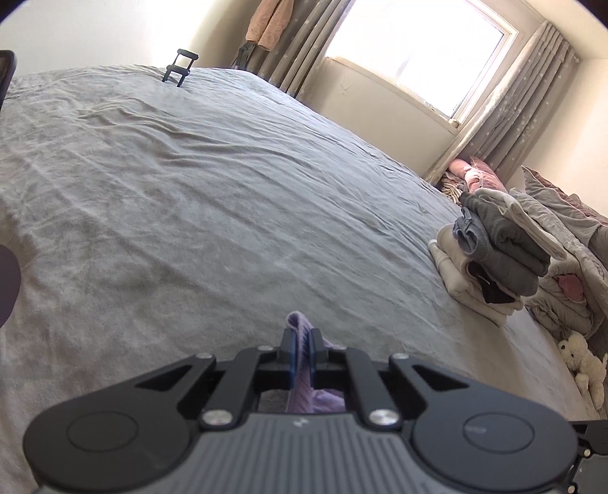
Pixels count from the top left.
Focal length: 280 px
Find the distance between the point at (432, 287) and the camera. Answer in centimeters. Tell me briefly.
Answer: Roughly 40.1 centimeters.
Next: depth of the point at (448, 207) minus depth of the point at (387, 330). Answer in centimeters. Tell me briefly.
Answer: Something like 85.8 centimeters.
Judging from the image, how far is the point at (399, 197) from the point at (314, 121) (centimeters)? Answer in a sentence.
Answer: The distance is about 58.1 centimeters.
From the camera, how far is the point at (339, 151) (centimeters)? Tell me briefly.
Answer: Depth: 79.3 centimeters.
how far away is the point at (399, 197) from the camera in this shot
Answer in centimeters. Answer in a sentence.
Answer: I'd estimate 73.3 centimeters.
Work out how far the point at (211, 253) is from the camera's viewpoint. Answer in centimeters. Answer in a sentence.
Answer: The point at (211, 253) sits about 22.6 centimeters away.
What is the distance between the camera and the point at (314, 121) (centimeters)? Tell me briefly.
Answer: Somewhere near 107.5 centimeters.
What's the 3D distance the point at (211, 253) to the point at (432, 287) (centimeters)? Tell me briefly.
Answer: About 32.9 centimeters.
